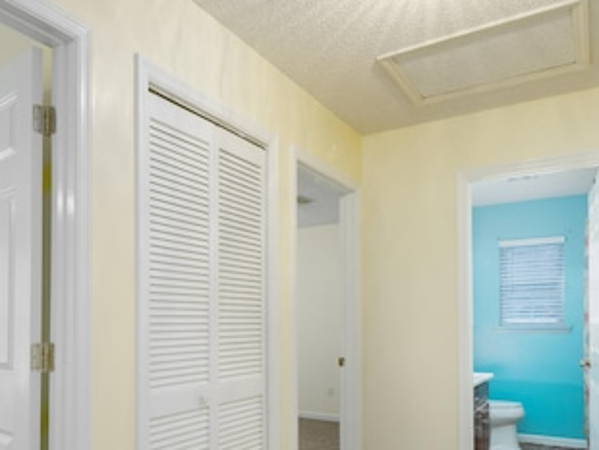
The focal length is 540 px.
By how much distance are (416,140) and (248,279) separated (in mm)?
1701

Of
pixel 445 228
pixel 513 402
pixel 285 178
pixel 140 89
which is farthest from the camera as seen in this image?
pixel 513 402

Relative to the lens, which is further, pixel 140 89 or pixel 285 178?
pixel 285 178

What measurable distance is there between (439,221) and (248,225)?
1.45 meters

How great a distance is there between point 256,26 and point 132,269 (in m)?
1.26

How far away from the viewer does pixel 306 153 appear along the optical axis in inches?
122

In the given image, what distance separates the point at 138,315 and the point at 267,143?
123 centimetres

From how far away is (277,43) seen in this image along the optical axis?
2.64 meters

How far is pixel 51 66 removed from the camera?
1.82 m

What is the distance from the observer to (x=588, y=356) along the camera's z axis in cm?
362

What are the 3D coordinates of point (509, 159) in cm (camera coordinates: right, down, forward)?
(121, -35, 337)

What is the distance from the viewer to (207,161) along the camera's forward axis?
2310mm

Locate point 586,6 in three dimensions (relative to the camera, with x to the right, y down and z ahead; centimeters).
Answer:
(113, -84, 243)

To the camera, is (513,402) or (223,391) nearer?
(223,391)

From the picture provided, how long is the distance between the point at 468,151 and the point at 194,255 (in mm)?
2034

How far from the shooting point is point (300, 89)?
309 centimetres

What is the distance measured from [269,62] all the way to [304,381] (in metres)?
4.91

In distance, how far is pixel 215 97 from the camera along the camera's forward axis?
2.38m

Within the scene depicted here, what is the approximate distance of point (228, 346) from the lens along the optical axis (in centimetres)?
233

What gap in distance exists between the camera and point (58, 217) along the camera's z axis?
1.64 meters

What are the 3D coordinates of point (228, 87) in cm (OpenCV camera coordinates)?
(-32, -58, 248)

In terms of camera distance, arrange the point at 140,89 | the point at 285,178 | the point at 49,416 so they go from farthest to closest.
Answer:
the point at 285,178
the point at 140,89
the point at 49,416

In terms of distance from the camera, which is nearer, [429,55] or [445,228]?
[429,55]
